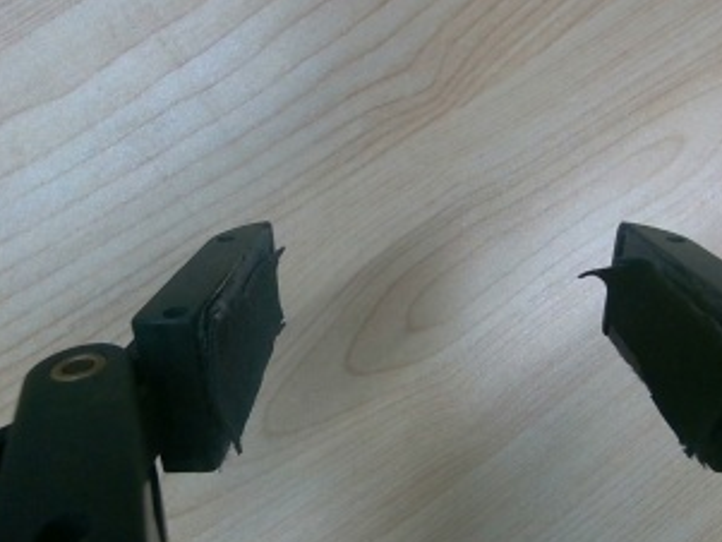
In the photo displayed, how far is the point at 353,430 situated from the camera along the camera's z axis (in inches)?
6.08

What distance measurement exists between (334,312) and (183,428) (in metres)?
0.08

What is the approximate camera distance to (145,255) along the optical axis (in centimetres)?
15.4

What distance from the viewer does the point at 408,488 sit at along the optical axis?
15.5 centimetres

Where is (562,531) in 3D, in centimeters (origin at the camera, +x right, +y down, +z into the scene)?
(6.2, 8.0, 15.5)

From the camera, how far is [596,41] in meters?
0.15

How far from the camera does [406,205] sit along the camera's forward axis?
0.15 meters

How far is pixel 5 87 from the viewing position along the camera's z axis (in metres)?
0.15

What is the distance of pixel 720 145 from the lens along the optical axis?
155mm

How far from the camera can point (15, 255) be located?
0.504 ft

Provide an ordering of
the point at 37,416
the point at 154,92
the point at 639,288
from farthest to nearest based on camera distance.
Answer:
the point at 154,92
the point at 639,288
the point at 37,416

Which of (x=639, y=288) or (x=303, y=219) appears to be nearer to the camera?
(x=639, y=288)

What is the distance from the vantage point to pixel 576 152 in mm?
155

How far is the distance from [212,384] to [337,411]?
0.275ft

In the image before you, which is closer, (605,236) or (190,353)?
(190,353)

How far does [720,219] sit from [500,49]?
8.8cm

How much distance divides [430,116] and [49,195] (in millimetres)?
111

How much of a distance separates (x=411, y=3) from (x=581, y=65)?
0.06 meters

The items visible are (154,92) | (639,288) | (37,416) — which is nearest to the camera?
(37,416)

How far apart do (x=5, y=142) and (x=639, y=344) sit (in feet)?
0.56

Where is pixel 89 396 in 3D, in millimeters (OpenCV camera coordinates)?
(-33, 16, 68)

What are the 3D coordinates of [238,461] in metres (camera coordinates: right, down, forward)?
(-0.035, 0.055, 0.154)

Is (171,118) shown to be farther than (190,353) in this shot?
Yes
